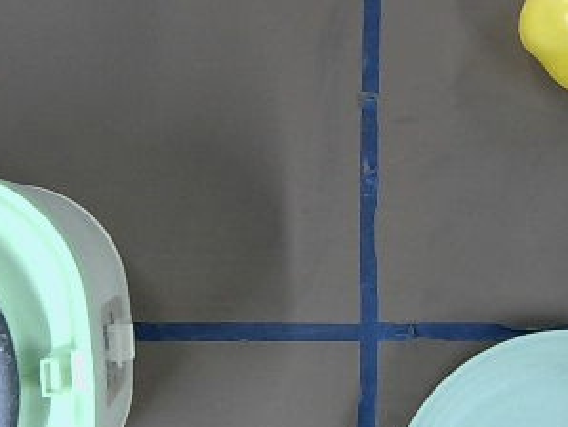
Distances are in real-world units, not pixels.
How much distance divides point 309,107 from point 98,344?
206 millimetres

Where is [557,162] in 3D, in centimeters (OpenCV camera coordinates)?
(15.7, -2.9, 49.9)

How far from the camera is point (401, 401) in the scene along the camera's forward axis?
49.9 cm

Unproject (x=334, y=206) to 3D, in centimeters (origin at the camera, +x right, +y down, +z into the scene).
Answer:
(2.9, -0.4, 49.8)

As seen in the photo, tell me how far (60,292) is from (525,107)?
29.3cm

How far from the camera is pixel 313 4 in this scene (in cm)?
49.7

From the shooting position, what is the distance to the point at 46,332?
32.7cm

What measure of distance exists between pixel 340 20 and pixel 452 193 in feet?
0.387

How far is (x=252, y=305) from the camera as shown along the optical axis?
19.59 inches

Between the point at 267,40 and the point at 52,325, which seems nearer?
the point at 52,325

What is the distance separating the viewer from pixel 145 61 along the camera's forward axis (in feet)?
1.628

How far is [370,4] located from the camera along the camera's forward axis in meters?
0.498

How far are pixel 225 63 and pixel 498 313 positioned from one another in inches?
8.27

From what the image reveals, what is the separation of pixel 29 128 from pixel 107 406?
7.72 inches

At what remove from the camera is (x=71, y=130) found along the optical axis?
0.496 metres

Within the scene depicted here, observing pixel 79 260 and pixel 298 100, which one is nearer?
pixel 79 260

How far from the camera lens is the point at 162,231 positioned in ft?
1.630

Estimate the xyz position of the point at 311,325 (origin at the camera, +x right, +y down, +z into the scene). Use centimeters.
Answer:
(1.6, 6.3, 49.8)

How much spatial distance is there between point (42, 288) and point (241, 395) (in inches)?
7.77

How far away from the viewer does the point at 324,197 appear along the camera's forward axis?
498mm
